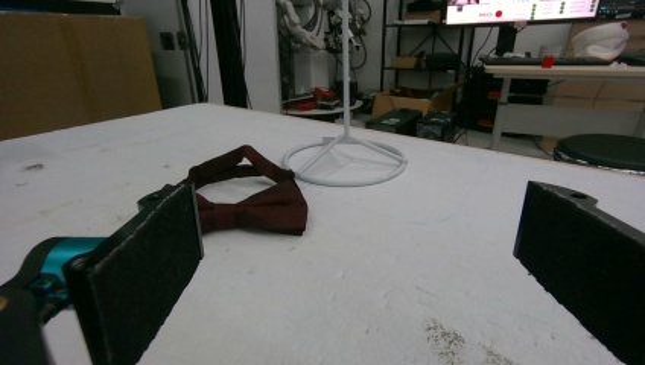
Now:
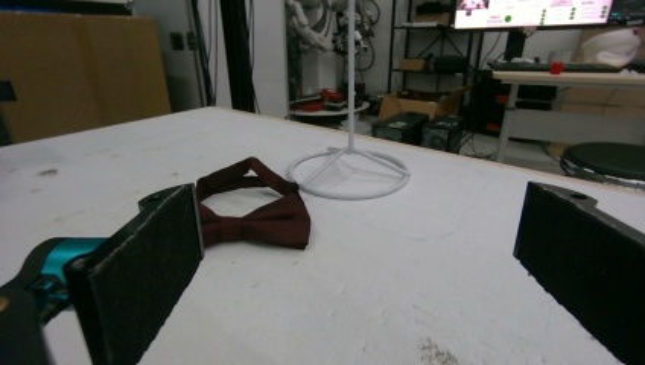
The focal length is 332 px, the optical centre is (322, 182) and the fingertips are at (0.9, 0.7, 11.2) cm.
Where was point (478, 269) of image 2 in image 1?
[481, 250]
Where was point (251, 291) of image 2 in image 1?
[247, 277]
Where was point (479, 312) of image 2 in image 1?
[485, 292]
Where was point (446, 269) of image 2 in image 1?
[448, 251]
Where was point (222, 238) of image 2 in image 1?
[216, 225]
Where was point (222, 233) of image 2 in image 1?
[215, 220]
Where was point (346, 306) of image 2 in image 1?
[346, 290]
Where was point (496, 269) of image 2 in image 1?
[499, 250]
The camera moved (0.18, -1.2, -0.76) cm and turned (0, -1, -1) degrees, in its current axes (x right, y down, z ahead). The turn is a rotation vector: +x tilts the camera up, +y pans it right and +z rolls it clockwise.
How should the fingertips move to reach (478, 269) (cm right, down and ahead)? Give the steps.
Match in image 1: (481, 250)
Lens distortion: small
With the camera's turn undone = (481, 250) rotated by (0, 1, 1) degrees = (487, 253)
Disparity in y = 253 - 269 = -16 px
Pixels from centre = 253 - 182 = 71 px
Depth = (focal length * move down - pixels from centre * move ahead) / disparity = (332 * (-1.2) - 71 * (-0.76)) / (-16) = (-398.4 - (-53.96)) / (-16) = -344.44 / (-16) = 21.5 cm
Right of the camera = (x - centre x) * depth / focal length = (478 - 322) * 21.5 / 332 = 10.1 cm
Down from the camera = (y - centre y) * depth / focal length = (269 - 182) * 21.5 / 332 = 5.6 cm
Offset = (right, down, depth) - fingertips = (10.1, 5.6, 21.5) - (0.9, 0.7, 11.2) = (9.2, 4.9, 10.3) cm
Would closing now pinch that exact spot? no
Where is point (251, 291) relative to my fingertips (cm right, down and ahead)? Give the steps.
Match in image 1: (247, 277)
Lens distortion: small
With the camera's turn undone = (247, 277) rotated by (0, 1, 1) degrees = (251, 275)
Disparity in y = 275 - 291 = -16 px
Pixels from centre = 275 - 182 = 93 px
Depth = (focal length * move down - pixels from centre * move ahead) / disparity = (332 * (-1.2) - 93 * (-0.76)) / (-16) = (-398.4 - (-70.68)) / (-16) = -327.72 / (-16) = 20.5 cm
Right of the camera = (x - centre x) * depth / focal length = (251 - 322) * 20.5 / 332 = -4.4 cm
Down from the camera = (y - centre y) * depth / focal length = (291 - 182) * 20.5 / 332 = 6.7 cm
Offset = (right, down, depth) - fingertips = (-4.4, 6.7, 20.5) - (0.9, 0.7, 11.2) = (-5.3, 6.0, 9.3) cm
Would closing now pinch that exact spot? no
